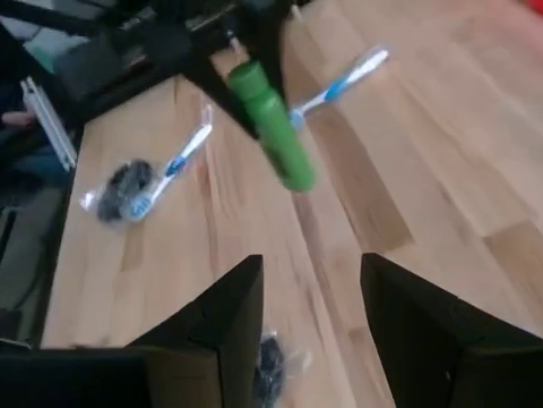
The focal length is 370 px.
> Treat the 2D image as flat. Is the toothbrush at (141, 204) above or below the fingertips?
In the 2D image, the toothbrush at (141, 204) is above the fingertips.
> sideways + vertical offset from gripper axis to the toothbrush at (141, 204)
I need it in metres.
Go 0.18 metres left and 0.10 metres down.
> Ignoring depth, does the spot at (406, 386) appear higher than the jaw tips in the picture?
No.
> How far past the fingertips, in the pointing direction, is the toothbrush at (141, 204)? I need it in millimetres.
Around 313 millimetres forward.
